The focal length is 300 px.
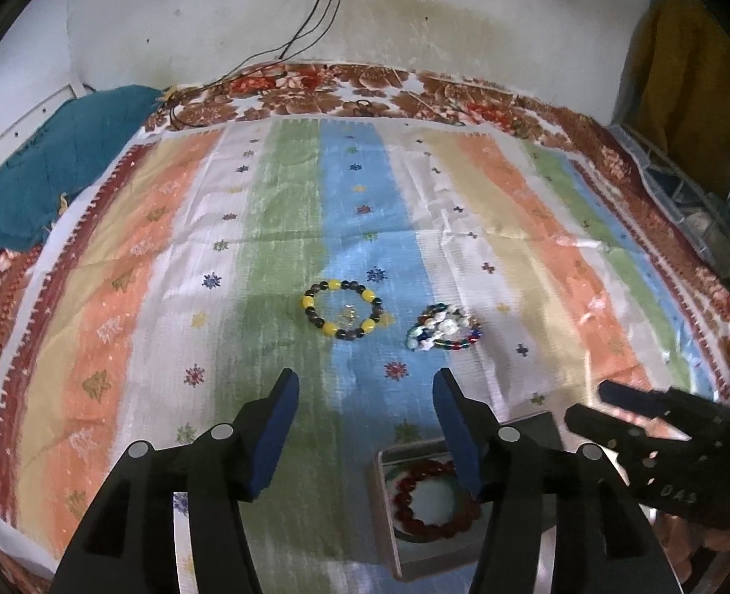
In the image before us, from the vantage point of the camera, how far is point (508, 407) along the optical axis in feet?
0.829

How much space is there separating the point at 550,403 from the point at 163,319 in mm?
411

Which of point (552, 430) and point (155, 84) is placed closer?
point (552, 430)

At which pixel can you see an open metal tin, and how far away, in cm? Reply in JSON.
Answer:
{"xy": [384, 512], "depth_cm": 14.9}

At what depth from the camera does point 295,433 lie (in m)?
0.219

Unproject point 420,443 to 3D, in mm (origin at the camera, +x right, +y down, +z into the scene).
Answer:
(36, 94, 175)

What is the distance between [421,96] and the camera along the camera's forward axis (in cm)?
69.6

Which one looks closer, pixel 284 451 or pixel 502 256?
pixel 284 451

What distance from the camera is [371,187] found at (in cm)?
43.7

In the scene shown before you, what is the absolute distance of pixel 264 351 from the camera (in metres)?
0.262

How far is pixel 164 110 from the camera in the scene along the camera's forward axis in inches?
22.75

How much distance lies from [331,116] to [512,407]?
26.32 inches

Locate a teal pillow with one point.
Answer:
(56, 175)

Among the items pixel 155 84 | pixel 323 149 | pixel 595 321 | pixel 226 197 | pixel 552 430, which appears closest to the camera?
pixel 552 430

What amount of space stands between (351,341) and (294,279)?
98mm

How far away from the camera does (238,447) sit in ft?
0.236

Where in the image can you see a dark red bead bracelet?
(432, 498)

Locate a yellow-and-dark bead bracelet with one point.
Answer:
(344, 310)

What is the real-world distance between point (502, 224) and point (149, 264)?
49.7cm

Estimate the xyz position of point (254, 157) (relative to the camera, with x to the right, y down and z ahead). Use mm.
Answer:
(-194, -247, 465)

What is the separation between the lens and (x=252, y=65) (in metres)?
0.654

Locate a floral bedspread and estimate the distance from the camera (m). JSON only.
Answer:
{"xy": [311, 91], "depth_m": 0.671}
